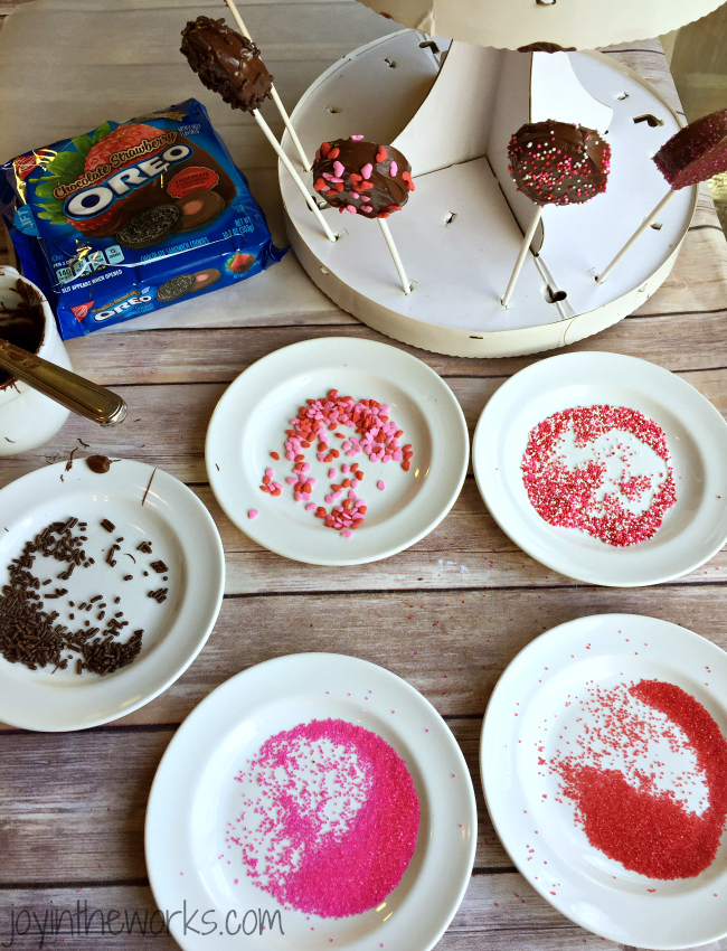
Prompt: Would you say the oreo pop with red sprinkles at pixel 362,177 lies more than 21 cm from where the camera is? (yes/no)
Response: Yes

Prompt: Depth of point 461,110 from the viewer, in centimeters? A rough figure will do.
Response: 60 cm

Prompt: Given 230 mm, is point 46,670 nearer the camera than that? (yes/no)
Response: No

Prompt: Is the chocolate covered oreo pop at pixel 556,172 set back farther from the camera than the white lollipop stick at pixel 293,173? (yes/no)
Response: No

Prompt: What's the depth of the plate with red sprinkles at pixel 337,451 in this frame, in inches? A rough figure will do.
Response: 23 in

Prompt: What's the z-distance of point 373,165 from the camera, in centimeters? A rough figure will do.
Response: 48 cm

